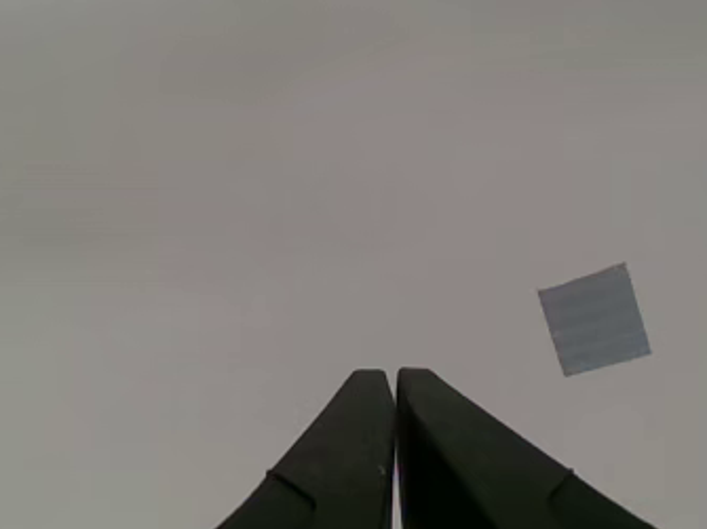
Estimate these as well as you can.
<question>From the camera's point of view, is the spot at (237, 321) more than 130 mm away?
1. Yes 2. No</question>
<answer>1</answer>
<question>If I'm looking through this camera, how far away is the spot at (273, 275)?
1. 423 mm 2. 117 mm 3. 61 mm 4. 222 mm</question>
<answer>4</answer>
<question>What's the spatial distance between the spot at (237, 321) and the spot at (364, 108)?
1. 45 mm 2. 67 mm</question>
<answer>2</answer>
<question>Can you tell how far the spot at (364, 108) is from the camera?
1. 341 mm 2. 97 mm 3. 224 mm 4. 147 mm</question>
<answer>3</answer>
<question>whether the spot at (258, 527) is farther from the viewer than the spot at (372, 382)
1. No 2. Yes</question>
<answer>1</answer>
